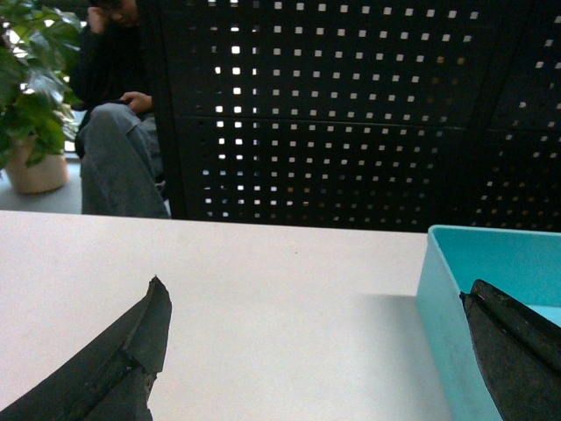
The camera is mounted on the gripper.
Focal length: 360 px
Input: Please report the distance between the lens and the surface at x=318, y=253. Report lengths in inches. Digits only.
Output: 19.5
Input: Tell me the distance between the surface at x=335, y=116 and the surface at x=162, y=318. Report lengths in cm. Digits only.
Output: 66.0
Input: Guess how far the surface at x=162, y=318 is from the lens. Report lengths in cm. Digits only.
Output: 9.2
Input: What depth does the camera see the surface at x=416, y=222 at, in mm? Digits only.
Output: 839
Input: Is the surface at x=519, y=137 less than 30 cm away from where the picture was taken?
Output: no
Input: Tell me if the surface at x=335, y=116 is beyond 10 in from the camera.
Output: yes
